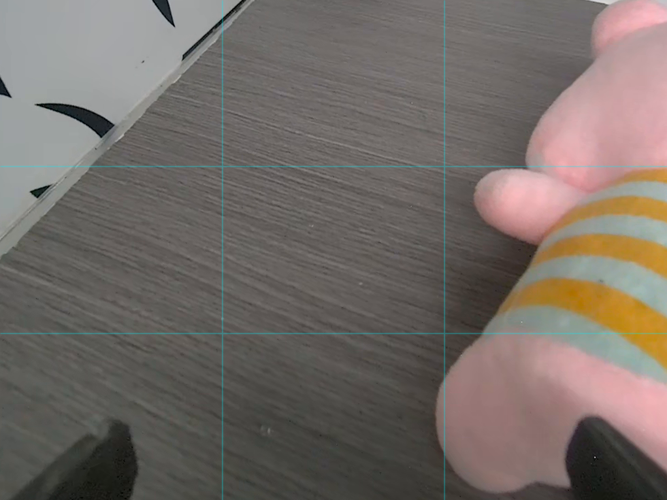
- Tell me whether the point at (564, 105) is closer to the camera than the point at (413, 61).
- Yes
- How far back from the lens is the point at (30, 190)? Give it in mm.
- It's roughly 292 millimetres from the lens.
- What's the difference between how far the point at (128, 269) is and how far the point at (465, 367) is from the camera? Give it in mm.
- 77 millimetres farther.
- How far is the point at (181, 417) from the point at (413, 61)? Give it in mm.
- The distance is about 254 millimetres.
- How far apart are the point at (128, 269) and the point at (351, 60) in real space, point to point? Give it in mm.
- Estimated: 198 millimetres.
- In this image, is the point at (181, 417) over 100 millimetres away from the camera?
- Yes
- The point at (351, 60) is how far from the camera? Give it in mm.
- About 310 millimetres.
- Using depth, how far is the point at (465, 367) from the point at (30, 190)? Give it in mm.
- Best guess: 290 millimetres.
